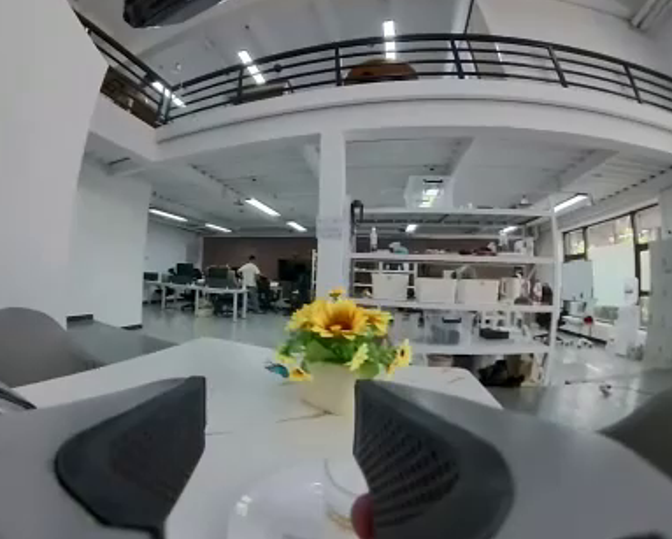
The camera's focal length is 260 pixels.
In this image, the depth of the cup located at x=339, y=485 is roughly 0.22 m.
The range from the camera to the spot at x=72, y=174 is 0.80 m.
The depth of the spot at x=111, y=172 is 3.11 m.
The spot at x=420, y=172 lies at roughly 3.84 m from the camera.
